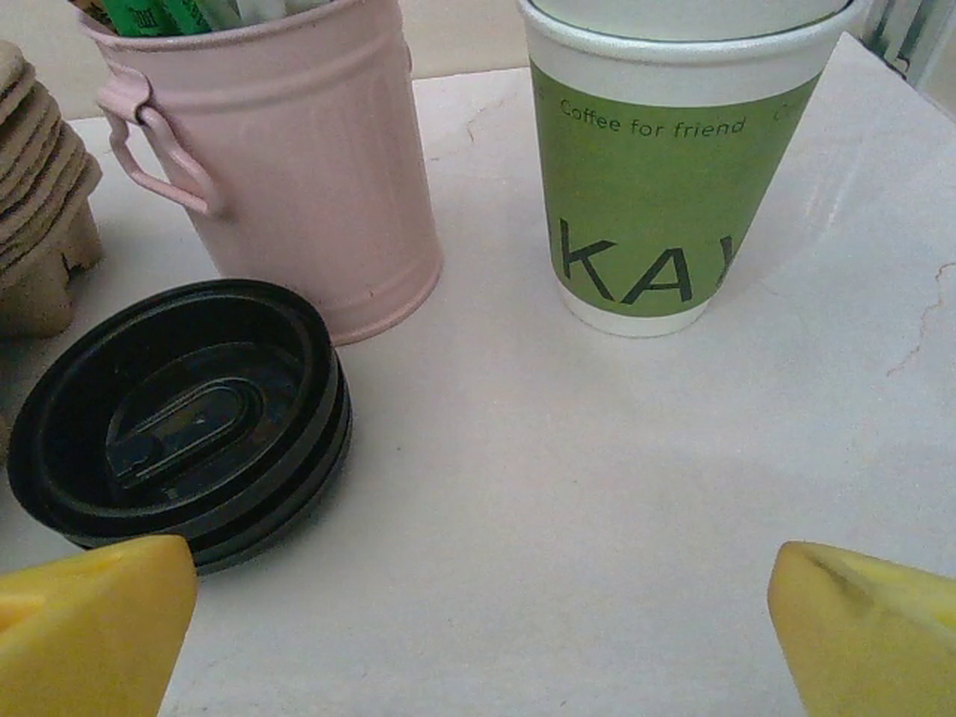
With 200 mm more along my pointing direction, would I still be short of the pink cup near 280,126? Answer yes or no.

no

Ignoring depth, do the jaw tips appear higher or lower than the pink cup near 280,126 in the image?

lower

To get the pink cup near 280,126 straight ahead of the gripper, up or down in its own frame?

up

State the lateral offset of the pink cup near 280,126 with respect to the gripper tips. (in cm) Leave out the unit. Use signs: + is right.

-5.7

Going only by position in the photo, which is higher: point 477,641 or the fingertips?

the fingertips

